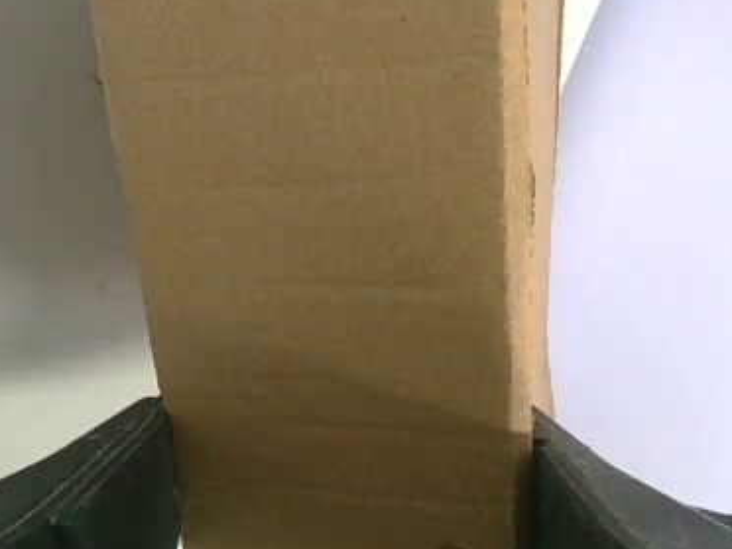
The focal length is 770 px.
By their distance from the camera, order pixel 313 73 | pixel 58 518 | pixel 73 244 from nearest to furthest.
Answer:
pixel 58 518 → pixel 313 73 → pixel 73 244

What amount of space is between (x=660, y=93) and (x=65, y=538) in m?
0.787

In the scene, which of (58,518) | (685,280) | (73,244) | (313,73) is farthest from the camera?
(685,280)

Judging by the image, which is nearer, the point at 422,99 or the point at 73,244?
the point at 422,99

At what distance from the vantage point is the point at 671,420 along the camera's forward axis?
0.732m

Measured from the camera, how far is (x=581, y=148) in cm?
79.0

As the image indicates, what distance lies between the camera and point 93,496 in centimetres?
9.7

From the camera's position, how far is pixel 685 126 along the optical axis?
762 mm

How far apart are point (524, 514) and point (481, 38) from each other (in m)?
0.072

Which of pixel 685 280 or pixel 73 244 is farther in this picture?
pixel 685 280

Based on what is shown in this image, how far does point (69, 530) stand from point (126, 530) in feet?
0.069

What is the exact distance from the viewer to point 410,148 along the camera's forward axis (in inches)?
4.25

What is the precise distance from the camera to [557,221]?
2.584 ft

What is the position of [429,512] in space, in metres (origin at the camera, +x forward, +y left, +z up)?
(0.121, -0.010, -0.038)

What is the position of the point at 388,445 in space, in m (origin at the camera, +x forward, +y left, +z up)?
(0.120, -0.004, -0.027)

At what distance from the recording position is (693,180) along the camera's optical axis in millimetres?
754

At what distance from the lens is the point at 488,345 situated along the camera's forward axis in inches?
4.40

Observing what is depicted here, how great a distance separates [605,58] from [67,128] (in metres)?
0.703

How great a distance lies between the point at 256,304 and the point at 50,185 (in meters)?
0.102

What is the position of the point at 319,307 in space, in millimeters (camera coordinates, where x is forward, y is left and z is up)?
(117, 7, -5)

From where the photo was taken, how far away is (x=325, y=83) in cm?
10.9

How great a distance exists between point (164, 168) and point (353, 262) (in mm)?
33

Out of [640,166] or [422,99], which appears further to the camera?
[640,166]
